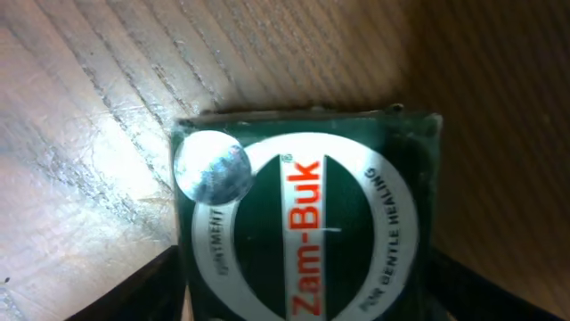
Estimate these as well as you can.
<question>Distance of pixel 386,209 relative to pixel 39,40 in millimeters? Number only.</question>
<answer>104</answer>
<question>What depth does the camera see pixel 39,40 at in millimeters? Number only.</question>
<answer>80</answer>
<question>What's the distance from my viewpoint to pixel 285,128 in millimeters? Number only.</question>
<answer>65</answer>
<question>distance from pixel 103,226 to pixel 44,15 in millimeters? Number only.</question>
<answer>63</answer>
<question>Estimate depth: pixel 494,213. Give it in millimeters. Number only.</question>
<answer>96</answer>
